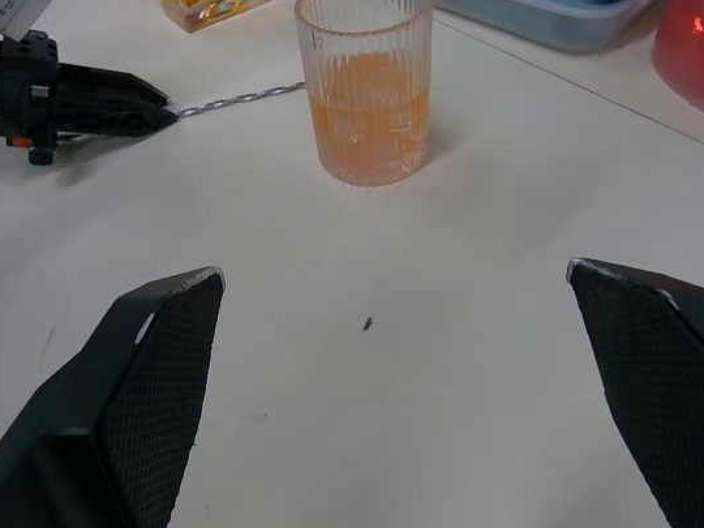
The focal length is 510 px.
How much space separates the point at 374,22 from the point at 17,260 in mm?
234

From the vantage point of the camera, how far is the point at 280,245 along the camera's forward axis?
269 millimetres

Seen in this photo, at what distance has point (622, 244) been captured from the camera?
255 mm

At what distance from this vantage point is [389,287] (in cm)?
24.8

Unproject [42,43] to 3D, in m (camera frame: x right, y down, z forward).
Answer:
(-0.179, -0.128, 0.286)

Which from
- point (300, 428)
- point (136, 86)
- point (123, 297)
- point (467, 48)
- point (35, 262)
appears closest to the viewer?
point (123, 297)

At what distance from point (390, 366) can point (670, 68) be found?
10.69 inches

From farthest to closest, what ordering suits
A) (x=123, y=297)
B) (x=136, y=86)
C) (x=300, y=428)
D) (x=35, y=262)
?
(x=136, y=86) > (x=35, y=262) > (x=300, y=428) > (x=123, y=297)

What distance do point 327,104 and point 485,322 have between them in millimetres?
135

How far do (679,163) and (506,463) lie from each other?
0.689 feet

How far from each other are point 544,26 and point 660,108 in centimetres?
9.9

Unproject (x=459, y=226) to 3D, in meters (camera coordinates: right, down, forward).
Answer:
(0.057, -0.020, 0.271)

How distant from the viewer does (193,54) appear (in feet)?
1.307

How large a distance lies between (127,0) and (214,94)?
0.654 feet

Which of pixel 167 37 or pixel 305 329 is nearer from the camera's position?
pixel 305 329

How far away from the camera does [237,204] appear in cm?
29.0

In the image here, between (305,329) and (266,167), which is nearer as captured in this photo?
(305,329)

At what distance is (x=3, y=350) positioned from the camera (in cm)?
23.9

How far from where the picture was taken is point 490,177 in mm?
293

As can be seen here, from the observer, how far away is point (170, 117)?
33.9 centimetres

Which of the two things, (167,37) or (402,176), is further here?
(167,37)

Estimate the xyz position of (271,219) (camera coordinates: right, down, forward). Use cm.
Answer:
(-4.4, -2.4, 28.1)

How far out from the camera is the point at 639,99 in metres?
0.327
